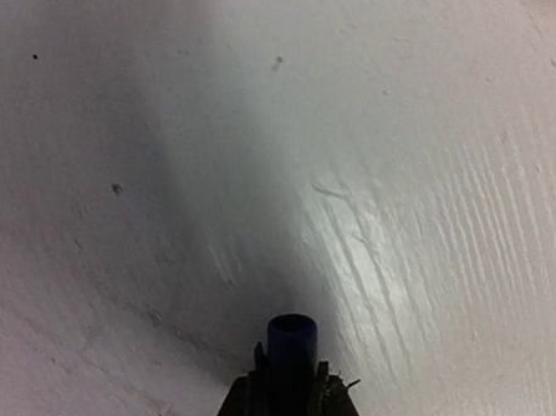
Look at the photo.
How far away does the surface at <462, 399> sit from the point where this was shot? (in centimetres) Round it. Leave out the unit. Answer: 11
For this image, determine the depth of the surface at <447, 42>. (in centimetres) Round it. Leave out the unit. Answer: 9
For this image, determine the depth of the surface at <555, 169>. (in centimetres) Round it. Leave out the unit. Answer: 10
